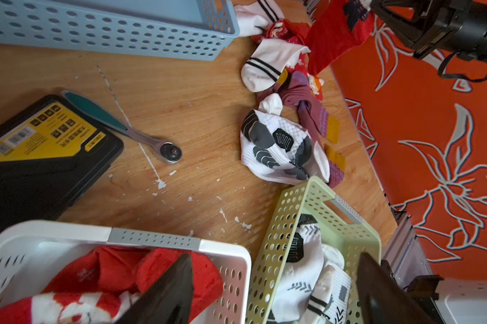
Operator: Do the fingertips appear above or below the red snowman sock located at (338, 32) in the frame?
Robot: Below
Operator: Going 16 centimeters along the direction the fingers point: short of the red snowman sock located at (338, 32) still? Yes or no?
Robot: Yes
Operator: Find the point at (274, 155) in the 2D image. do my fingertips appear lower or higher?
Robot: Lower
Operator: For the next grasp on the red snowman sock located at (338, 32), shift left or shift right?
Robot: Right
